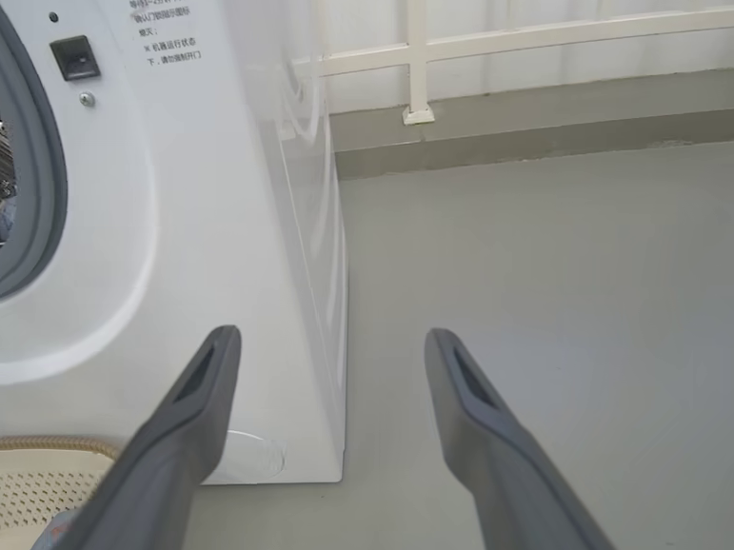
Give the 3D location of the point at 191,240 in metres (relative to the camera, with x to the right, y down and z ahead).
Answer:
(-0.109, -0.022, 0.281)

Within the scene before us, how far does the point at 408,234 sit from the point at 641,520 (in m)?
0.503

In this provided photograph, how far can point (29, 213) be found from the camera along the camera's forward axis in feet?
0.922

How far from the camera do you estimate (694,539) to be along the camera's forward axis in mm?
419

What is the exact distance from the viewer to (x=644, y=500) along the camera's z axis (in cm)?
44.8

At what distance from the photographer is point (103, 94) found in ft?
0.778

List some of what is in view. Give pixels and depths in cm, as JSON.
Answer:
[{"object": "white railing", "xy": [565, 31], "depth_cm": 91.4}]

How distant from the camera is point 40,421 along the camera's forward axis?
1.313 ft

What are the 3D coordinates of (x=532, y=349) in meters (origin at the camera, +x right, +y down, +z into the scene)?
(0.202, 0.091, 0.599)

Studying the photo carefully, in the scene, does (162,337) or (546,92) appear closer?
(162,337)

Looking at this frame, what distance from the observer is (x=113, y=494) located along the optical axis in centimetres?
5.7

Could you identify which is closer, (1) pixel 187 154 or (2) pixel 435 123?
(1) pixel 187 154

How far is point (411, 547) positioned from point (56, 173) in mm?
421

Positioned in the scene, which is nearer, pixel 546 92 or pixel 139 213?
pixel 139 213

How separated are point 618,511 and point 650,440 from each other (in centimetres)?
9.0

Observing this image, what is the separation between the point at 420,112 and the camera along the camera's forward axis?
3.151ft

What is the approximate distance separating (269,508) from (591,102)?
0.980 meters

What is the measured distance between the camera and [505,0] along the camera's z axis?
35.91 inches
